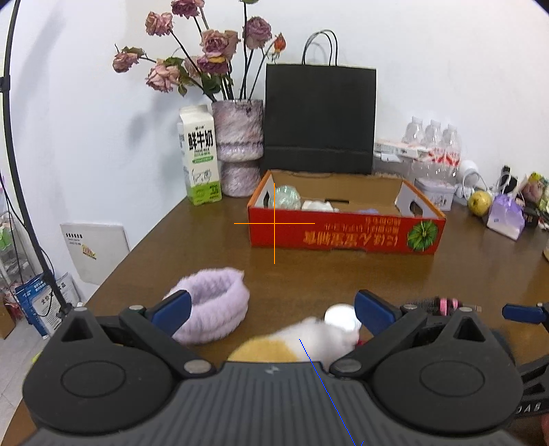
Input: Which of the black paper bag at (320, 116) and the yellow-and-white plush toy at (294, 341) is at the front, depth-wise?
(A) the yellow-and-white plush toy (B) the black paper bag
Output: (A) the yellow-and-white plush toy
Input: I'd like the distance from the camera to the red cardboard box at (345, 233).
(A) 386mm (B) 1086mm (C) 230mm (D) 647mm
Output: (A) 386mm
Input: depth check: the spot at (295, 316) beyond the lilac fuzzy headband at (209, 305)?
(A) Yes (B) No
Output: (A) Yes
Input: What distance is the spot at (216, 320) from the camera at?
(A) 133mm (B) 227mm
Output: (B) 227mm
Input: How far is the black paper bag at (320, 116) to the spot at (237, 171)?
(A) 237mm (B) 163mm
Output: (A) 237mm
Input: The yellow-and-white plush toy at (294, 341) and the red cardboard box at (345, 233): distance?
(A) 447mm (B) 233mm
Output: (B) 233mm
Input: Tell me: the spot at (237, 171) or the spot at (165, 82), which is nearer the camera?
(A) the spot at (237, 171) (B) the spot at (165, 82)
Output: (B) the spot at (165, 82)
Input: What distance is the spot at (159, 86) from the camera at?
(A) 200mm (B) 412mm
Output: (B) 412mm
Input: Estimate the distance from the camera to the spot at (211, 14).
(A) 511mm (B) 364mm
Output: (A) 511mm
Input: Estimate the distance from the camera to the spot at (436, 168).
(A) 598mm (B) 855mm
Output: (A) 598mm
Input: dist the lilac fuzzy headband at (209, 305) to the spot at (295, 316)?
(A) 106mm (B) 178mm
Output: (A) 106mm
